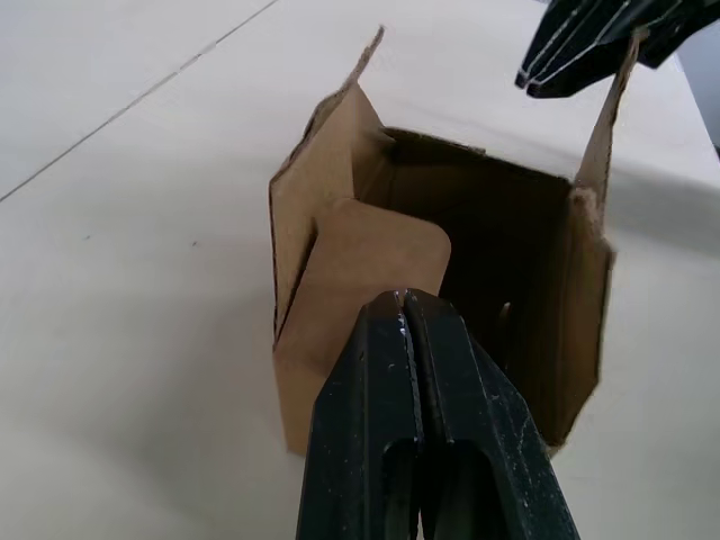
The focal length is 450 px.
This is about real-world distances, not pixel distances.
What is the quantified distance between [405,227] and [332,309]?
0.030m

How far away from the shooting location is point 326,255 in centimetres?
11.0

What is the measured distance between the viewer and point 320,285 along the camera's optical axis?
10.6cm

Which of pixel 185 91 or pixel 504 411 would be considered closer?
pixel 504 411

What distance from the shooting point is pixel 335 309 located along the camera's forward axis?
0.336 ft

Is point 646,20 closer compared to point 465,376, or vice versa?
point 465,376

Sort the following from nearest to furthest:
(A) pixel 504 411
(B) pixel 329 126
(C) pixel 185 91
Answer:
(A) pixel 504 411, (B) pixel 329 126, (C) pixel 185 91

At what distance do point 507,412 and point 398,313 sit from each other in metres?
0.028

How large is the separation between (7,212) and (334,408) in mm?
211

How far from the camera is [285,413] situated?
0.387 feet

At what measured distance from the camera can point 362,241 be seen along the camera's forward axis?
0.114 m

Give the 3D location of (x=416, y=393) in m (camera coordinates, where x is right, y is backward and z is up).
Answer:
(0.008, -0.062, -0.018)

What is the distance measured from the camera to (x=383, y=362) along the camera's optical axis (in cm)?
6.6

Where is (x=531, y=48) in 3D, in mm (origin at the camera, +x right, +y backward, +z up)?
(43, -112, 56)

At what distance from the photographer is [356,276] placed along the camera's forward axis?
4.26 inches

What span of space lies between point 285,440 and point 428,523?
83 millimetres

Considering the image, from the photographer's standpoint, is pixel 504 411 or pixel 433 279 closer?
pixel 504 411

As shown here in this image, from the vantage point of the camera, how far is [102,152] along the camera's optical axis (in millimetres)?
227

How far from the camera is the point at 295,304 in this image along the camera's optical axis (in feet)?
0.339

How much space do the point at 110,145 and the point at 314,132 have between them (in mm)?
185

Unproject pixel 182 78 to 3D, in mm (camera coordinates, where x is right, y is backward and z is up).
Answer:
(-114, -280, 120)

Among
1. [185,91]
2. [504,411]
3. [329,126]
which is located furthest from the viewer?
[185,91]

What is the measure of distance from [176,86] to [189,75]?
14mm
